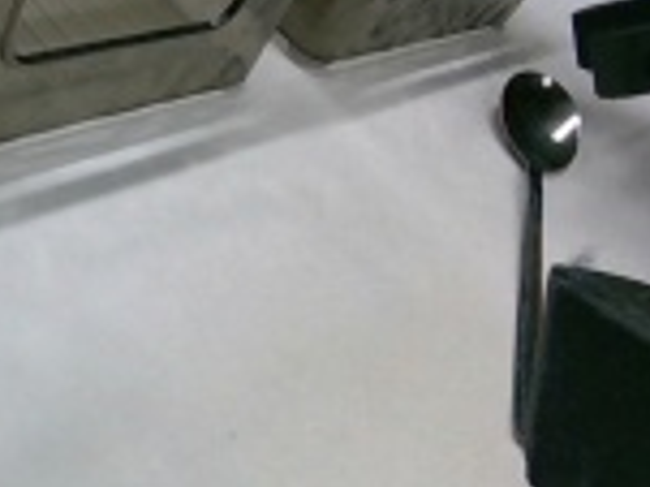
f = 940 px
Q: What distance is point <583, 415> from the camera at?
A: 9.7 cm
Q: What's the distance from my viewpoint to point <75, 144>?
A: 25.7 cm
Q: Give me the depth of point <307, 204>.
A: 29.2 cm
